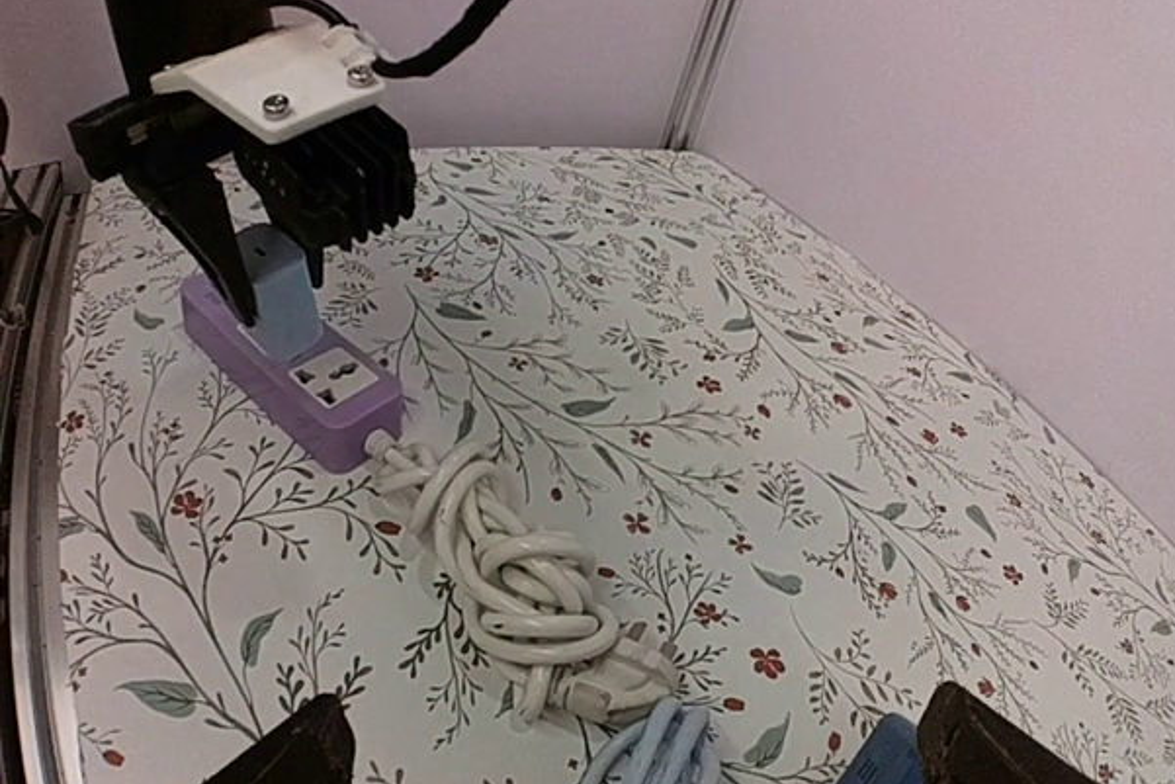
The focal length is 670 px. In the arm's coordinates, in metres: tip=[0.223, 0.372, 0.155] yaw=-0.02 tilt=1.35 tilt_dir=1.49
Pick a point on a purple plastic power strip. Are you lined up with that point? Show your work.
Purple plastic power strip: at (323, 395)
Where the gripper would land if it went straight down: below the image
Offset right in the image ≈ -0.118 m
Offset up in the image ≈ 0.189 m
Image right, in the arm's axes = (cos(yaw), sin(yaw)) = (cos(-0.02), sin(-0.02)) = (1.000, -0.020)
Image up, in the arm's axes = (-sin(yaw), cos(yaw)) = (0.020, 1.000)
Move = offset right × image right + offset up × image up = -0.118 × (1.000, -0.020) + 0.189 × (0.020, 1.000) = (-0.114, 0.191) m
Target = tip + move = (0.223, 0.372) + (-0.114, 0.191) = (0.109, 0.563) m
Distance to move = √((-0.114)² + 0.191²) = 0.222 m
Lined up (within 0.02 m)? 0.222 ≥ 0.02, so no
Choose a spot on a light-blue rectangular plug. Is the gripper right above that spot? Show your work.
Light-blue rectangular plug: at (286, 313)
Where the gripper would land if it went straight down: below the image
Offset right in the image ≈ -0.125 m
Offset up in the image ≈ 0.169 m
Image right, in the arm's axes = (cos(yaw), sin(yaw)) = (cos(-0.02), sin(-0.02)) = (1.000, -0.020)
Image up, in the arm's axes = (-sin(yaw), cos(yaw)) = (0.020, 1.000)
Move = offset right × image right + offset up × image up = -0.125 × (1.000, -0.020) + 0.169 × (0.020, 1.000) = (-0.122, 0.172) m
Target = tip + move = (0.223, 0.372) + (-0.122, 0.172) = (0.101, 0.544) m
Distance to move = √((-0.122)² + 0.172²) = 0.211 m
Lined up (within 0.02 m)? 0.211 ≥ 0.02, so no
